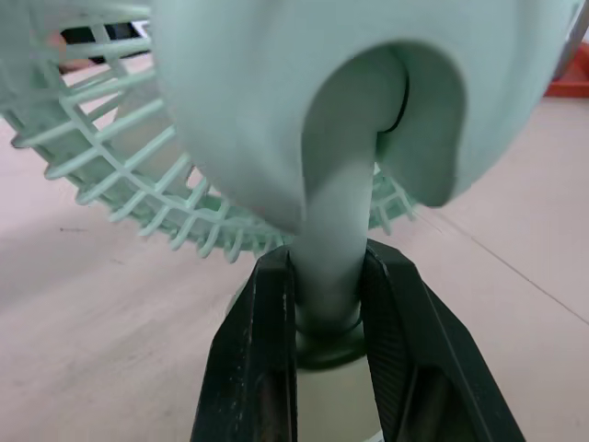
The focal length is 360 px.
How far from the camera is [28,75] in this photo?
0.216 feet

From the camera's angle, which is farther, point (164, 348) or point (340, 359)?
point (164, 348)

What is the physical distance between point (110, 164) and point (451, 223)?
0.782 ft

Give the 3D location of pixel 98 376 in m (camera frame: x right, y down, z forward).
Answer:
(-0.109, 0.085, 0.196)

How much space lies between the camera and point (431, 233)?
254 mm

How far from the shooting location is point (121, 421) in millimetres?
179

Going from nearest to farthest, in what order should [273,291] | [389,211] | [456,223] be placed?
[273,291] < [389,211] < [456,223]

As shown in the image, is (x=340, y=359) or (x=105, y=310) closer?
(x=340, y=359)

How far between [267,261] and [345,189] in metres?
0.02

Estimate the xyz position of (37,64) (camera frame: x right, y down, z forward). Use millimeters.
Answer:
(-49, -30, 66)

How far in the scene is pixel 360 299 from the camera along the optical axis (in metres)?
0.09

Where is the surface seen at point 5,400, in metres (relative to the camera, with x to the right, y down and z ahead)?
(-0.157, 0.095, 0.192)

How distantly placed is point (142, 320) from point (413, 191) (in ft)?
0.67

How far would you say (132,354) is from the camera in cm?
20.4

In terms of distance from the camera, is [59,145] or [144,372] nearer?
[59,145]

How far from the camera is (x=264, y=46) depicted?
1.79 inches

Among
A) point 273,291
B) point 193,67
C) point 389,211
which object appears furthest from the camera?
point 389,211

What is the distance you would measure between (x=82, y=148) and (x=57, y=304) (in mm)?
207

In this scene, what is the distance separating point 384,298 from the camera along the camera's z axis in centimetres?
6.9

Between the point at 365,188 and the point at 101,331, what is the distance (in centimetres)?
21.1

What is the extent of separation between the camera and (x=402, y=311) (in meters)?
0.06

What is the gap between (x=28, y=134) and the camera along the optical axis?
0.07 metres

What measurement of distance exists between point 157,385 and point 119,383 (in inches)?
0.87
